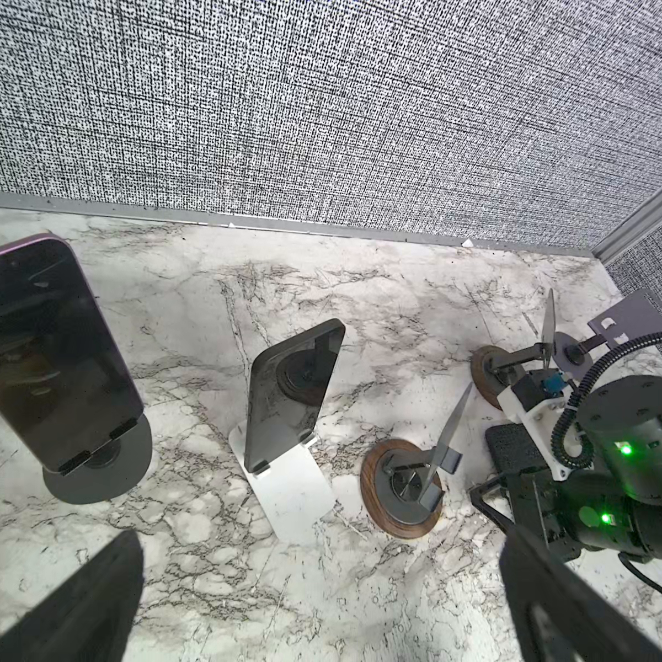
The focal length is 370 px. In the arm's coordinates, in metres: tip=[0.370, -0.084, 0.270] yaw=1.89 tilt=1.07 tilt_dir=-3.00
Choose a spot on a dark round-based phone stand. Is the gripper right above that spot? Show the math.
Dark round-based phone stand: at (115, 467)
Where the gripper would land: (219, 586)
Error right in the picture ≈ -0.099 m
Error up in the picture ≈ 0.082 m
Picture right, in the arm's axes = (cos(yaw), sin(yaw)) = (cos(1.89), sin(1.89)) = (-0.314, 0.949)
Picture up, in the arm's axes = (-sin(yaw), cos(yaw)) = (-0.949, -0.314)
Move = error right × picture right + error up × picture up = -0.099 × (-0.314, 0.949) + 0.082 × (-0.949, -0.314) = (-0.047, -0.120) m
Goal = tip + move = (0.370, -0.084) + (-0.047, -0.120) = (0.323, -0.204) m
Distance to move = √((-0.047)² + (-0.120)²) = 0.129 m
Lined up (within 0.02 m)? 0.129 ≥ 0.02, so no
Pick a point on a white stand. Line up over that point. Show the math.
White stand: at (292, 488)
Where the gripper would land: (219, 586)
Error right in the picture ≈ 0.057 m
Error up in the picture ≈ 0.074 m
Picture right, in the arm's axes = (cos(yaw), sin(yaw)) = (cos(1.89), sin(1.89)) = (-0.314, 0.949)
Picture up, in the arm's axes = (-sin(yaw), cos(yaw)) = (-0.949, -0.314)
Move = error right × picture right + error up × picture up = 0.057 × (-0.314, 0.949) + 0.074 × (-0.949, -0.314) = (-0.088, 0.031) m
Goal = tip + move = (0.370, -0.084) + (-0.088, 0.031) = (0.282, -0.053) m
Distance to move = √((-0.088)² + 0.031²) = 0.093 m
Lined up to begin with (within 0.02 m)? 0.093 ≥ 0.02, so no
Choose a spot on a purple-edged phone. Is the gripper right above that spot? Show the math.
Purple-edged phone: at (9, 309)
Where the gripper would land: (219, 586)
Error right in the picture ≈ -0.141 m
Error up in the picture ≈ 0.114 m
Picture right, in the arm's axes = (cos(yaw), sin(yaw)) = (cos(1.89), sin(1.89)) = (-0.314, 0.949)
Picture up, in the arm's axes = (-sin(yaw), cos(yaw)) = (-0.949, -0.314)
Move = error right × picture right + error up × picture up = -0.141 × (-0.314, 0.949) + 0.114 × (-0.949, -0.314) = (-0.064, -0.170) m
Goal = tip + move = (0.370, -0.084) + (-0.064, -0.170) = (0.306, -0.254) m
Distance to move = √((-0.064)² + (-0.170)²) = 0.182 m
Lined up (within 0.02 m)? 0.182 ≥ 0.02, so no
